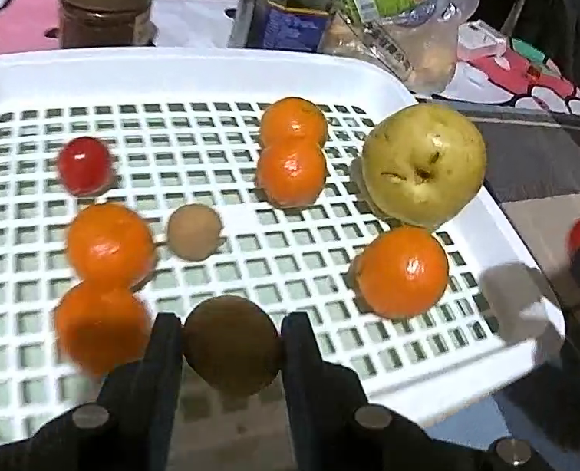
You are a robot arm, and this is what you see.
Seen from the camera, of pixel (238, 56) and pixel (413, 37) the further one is pixel (413, 37).
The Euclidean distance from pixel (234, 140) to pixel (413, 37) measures 8.3 inches.
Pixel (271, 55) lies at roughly 12.4 inches from the camera.
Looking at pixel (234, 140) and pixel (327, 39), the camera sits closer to pixel (234, 140).
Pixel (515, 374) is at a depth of 7.9 inches.
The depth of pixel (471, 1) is 15.8 inches.
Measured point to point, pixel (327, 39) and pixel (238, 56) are 4.5 inches apart.
